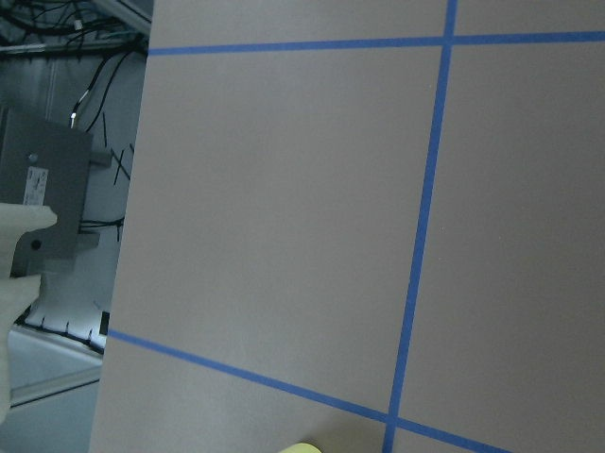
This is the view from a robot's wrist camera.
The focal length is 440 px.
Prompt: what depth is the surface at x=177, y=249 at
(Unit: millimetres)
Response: about 573 mm

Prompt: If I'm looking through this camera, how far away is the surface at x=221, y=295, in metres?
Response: about 0.544 m

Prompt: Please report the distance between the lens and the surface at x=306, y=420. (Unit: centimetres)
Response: about 49.2 cm

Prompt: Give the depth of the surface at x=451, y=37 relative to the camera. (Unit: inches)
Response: about 17.8 in

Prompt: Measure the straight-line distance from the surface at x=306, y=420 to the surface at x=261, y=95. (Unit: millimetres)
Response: about 384 mm

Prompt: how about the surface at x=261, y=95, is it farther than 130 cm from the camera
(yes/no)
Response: no

